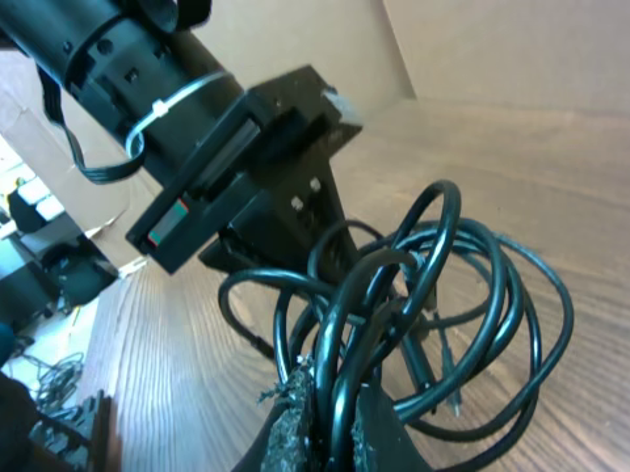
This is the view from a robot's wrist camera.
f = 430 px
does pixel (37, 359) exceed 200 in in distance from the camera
no
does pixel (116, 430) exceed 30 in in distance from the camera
no
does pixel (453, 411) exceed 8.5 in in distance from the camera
yes
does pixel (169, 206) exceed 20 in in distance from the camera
no
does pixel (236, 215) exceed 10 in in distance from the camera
no
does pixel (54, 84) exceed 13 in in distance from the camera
no
